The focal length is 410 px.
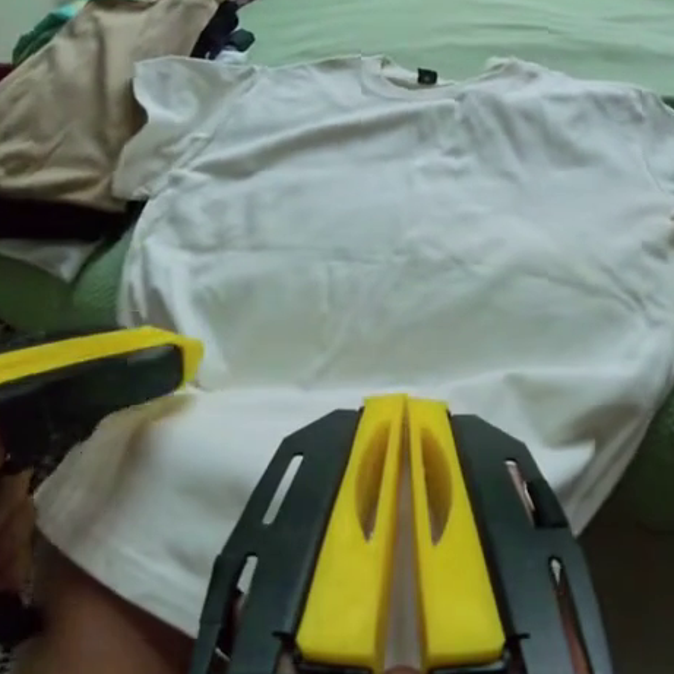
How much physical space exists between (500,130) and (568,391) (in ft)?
0.92

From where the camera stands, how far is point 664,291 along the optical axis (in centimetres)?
24.1

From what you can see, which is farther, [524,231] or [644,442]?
[524,231]

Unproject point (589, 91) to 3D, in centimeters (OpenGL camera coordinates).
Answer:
(26.2, 29.1, -36.5)

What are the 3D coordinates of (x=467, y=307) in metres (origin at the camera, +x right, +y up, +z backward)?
(0.092, 0.023, -0.284)

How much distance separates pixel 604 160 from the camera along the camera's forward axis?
0.33 metres

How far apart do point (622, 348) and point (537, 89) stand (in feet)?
1.03

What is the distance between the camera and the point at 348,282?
1.072 feet

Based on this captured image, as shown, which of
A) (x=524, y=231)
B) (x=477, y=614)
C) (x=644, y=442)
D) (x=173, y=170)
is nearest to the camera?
(x=477, y=614)

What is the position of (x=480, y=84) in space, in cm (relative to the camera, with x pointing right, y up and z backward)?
(14.5, 29.0, -40.3)

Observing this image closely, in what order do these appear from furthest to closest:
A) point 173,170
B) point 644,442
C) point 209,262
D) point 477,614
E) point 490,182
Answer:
point 173,170, point 209,262, point 490,182, point 644,442, point 477,614

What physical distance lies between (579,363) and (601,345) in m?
0.02

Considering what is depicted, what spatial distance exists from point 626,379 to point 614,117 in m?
0.32

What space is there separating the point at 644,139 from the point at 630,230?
0.16 metres

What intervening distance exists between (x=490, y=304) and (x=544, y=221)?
9.7 centimetres

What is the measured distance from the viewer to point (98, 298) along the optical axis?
0.43m

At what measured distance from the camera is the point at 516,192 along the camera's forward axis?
332mm

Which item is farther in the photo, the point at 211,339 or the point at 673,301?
the point at 211,339

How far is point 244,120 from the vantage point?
1.594ft

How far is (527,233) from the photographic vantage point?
299 mm

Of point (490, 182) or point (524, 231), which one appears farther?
point (490, 182)

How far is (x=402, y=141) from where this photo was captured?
398 millimetres

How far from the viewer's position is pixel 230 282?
0.37 meters
